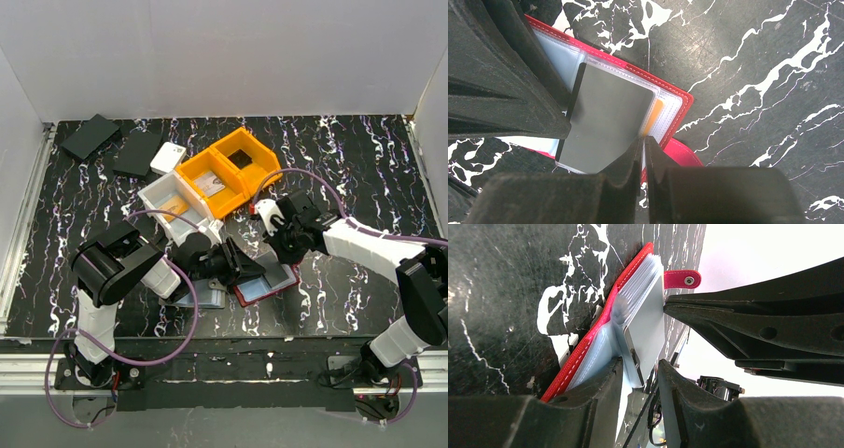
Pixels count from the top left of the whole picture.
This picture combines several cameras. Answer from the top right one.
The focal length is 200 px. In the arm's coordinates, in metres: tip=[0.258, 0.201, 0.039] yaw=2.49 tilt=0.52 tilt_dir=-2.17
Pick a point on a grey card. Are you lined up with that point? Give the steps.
Grey card: pixel (606, 116)
Spot straight below the gripper: (644, 126)
Gap right in the picture ≈ -0.026 m
Gap up in the picture ≈ 0.018 m
Picture right, in the arm's axes = (cos(yaw), sin(yaw)) = (cos(2.49), sin(2.49)) = (-0.795, 0.606)
Picture up, in the arm's axes = (-sin(yaw), cos(yaw)) = (-0.606, -0.795)
Move = gap right · picture right + gap up · picture up = -0.026 · (-0.795, 0.606) + 0.018 · (-0.606, -0.795) = (0.010, -0.030) m
Target = tip + move = (0.258, 0.201) + (0.010, -0.030) = (0.268, 0.171) m
Distance to move = √(0.010² + (-0.030)²) = 0.032 m
Lined up (within 0.02 m)? 0.032 ≥ 0.02, so no
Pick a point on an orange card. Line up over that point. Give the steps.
Orange card: pixel (656, 114)
Spot straight below the gripper: (644, 126)
Gap right in the picture ≈ 0.009 m
Gap up in the picture ≈ 0.017 m
Picture right, in the arm's axes = (cos(yaw), sin(yaw)) = (cos(2.49), sin(2.49)) = (-0.795, 0.606)
Picture up, in the arm's axes = (-sin(yaw), cos(yaw)) = (-0.606, -0.795)
Move = gap right · picture right + gap up · picture up = 0.009 · (-0.795, 0.606) + 0.017 · (-0.606, -0.795) = (-0.017, -0.008) m
Target = tip + move = (0.258, 0.201) + (-0.017, -0.008) = (0.241, 0.193) m
Distance to move = √((-0.017)² + (-0.008)²) = 0.019 m
Already lined up (within 0.02 m)? 0.019 < 0.02, so yes
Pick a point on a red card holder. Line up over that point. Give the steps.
Red card holder: pixel (678, 100)
Spot straight below the gripper: (644, 126)
Gap right in the picture ≈ 0.025 m
Gap up in the picture ≈ 0.027 m
Picture right, in the arm's axes = (cos(yaw), sin(yaw)) = (cos(2.49), sin(2.49)) = (-0.795, 0.606)
Picture up, in the arm's axes = (-sin(yaw), cos(yaw)) = (-0.606, -0.795)
Move = gap right · picture right + gap up · picture up = 0.025 · (-0.795, 0.606) + 0.027 · (-0.606, -0.795) = (-0.036, -0.006) m
Target = tip + move = (0.258, 0.201) + (-0.036, -0.006) = (0.222, 0.195) m
Distance to move = √((-0.036)² + (-0.006)²) = 0.036 m
Already lined up (within 0.02 m)? 0.036 ≥ 0.02, so no
